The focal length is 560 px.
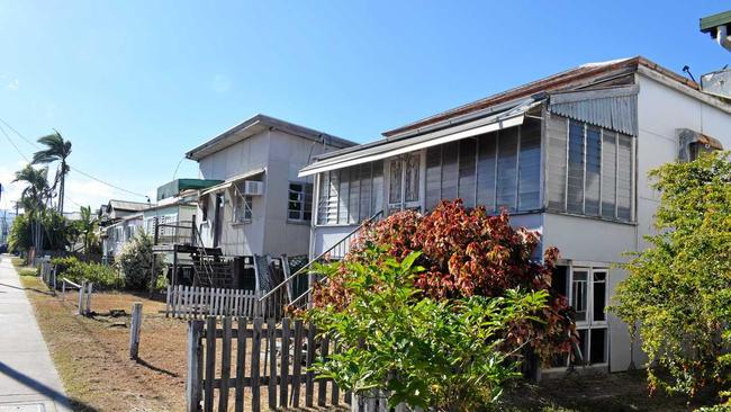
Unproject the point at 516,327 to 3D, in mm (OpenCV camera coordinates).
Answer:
(2114, 1690, 7840)

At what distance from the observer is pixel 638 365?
1079 centimetres

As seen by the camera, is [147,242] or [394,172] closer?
[394,172]

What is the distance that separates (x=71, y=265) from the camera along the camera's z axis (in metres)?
28.0

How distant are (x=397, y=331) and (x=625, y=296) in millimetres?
4731

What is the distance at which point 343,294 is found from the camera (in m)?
9.59

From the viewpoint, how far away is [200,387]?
21.3ft

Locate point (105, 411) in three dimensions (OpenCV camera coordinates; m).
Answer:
(-3.00, 2.37, 6.47)

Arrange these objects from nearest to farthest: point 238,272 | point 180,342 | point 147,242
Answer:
point 180,342 → point 238,272 → point 147,242

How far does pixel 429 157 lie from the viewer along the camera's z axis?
486 inches

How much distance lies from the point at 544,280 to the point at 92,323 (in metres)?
10.9

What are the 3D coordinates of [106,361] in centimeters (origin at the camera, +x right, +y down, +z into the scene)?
(-430, 259, 931)

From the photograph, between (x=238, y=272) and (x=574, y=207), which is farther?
(x=238, y=272)

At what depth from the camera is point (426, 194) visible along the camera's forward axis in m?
12.3

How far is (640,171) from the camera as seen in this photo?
11086 millimetres

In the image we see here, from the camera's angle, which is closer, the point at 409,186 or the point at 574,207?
the point at 574,207

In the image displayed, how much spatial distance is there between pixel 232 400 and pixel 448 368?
13.7 feet

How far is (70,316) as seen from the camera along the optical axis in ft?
48.1

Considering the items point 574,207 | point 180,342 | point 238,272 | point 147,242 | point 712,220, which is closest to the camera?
point 712,220

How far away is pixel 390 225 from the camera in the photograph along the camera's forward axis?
34.2 feet

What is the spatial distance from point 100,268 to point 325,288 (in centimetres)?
2106

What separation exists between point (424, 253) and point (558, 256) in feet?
7.12

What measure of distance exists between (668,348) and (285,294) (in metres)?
12.7
